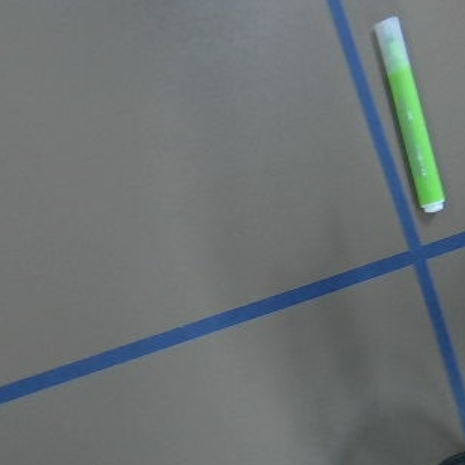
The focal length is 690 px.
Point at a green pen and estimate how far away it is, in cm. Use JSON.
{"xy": [428, 186], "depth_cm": 46.6}
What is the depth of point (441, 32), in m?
0.487
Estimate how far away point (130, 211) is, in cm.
43.6
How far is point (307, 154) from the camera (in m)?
0.462
